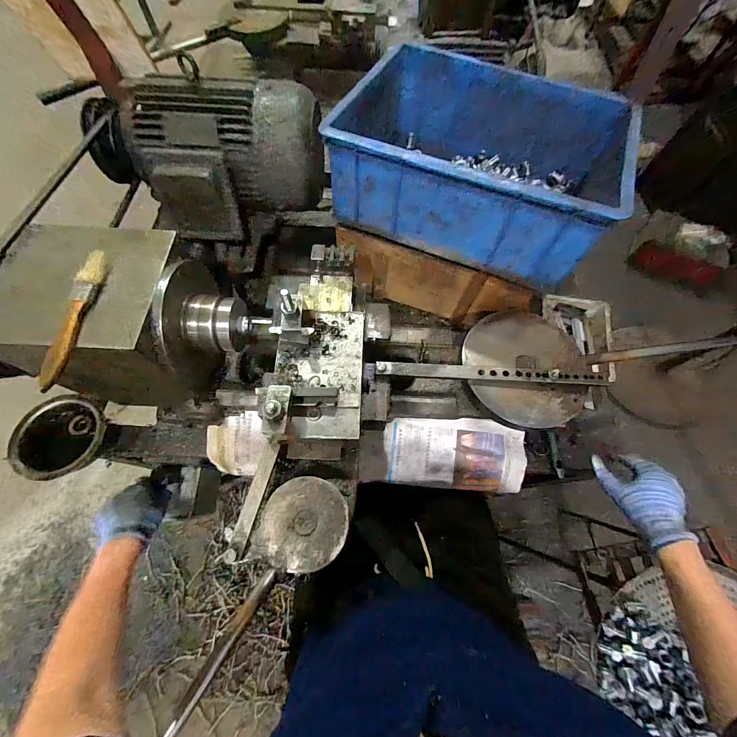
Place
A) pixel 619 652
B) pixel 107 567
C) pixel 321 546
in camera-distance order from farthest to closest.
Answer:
pixel 619 652
pixel 107 567
pixel 321 546

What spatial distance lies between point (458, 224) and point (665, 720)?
75.1 cm

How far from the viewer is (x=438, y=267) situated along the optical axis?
0.569 metres

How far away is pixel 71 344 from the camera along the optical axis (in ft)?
1.035

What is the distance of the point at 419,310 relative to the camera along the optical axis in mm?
689

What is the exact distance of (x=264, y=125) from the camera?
0.505 meters

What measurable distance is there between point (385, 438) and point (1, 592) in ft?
4.787

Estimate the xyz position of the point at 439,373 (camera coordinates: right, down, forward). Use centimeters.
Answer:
(10.3, 0.7, 47.7)

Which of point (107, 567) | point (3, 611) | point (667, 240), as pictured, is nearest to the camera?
point (107, 567)

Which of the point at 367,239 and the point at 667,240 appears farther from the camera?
the point at 667,240

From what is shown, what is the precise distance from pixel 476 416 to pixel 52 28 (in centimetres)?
101.5

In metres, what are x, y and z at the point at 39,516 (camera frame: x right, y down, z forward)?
(-1.174, 0.526, 1.171)

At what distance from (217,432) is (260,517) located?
0.238 m

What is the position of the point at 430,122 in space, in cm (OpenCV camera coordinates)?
(12.0, -47.4, 63.4)

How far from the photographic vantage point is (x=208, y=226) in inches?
22.18

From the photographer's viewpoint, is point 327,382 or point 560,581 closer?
point 327,382

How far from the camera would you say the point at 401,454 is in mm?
556

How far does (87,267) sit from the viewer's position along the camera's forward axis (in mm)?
340

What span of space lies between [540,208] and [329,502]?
0.439 metres

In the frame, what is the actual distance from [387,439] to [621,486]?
339 millimetres

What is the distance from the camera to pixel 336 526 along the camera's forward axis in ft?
1.225

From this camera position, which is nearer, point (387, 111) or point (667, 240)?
point (387, 111)

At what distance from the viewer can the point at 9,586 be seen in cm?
107.8
